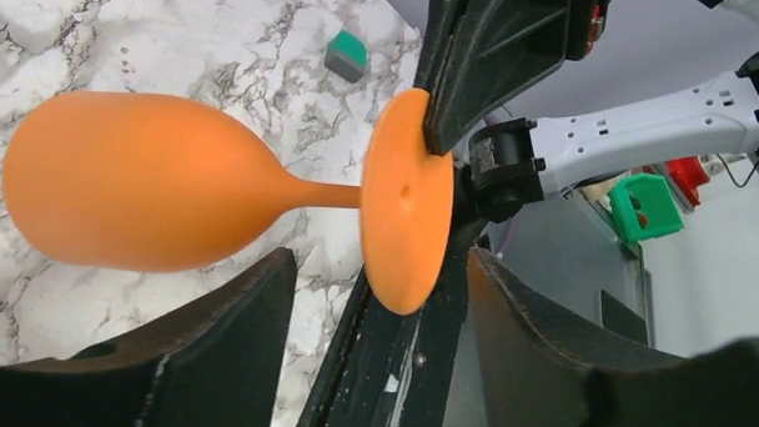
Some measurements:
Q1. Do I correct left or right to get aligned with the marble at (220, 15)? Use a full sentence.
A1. The marble at (220, 15) lies to the gripper's left.

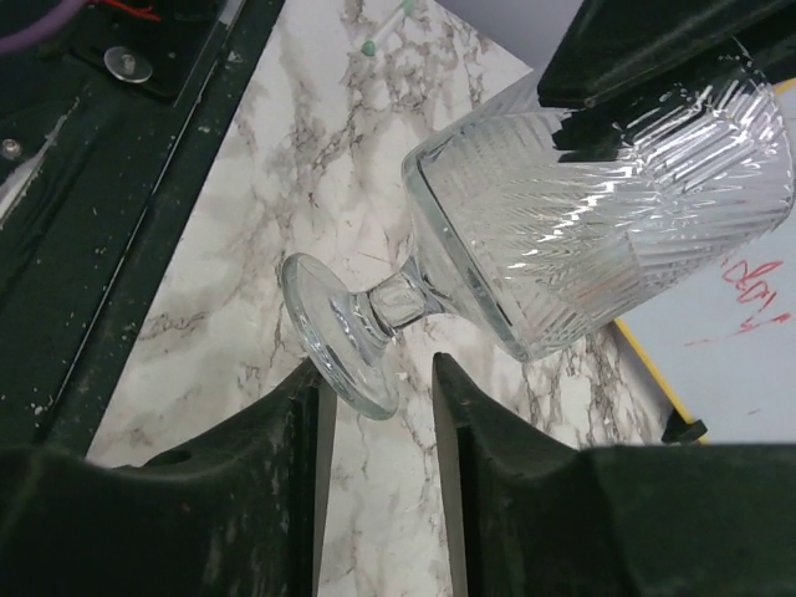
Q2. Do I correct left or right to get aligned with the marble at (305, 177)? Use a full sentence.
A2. The marble at (305, 177) lies to the gripper's left.

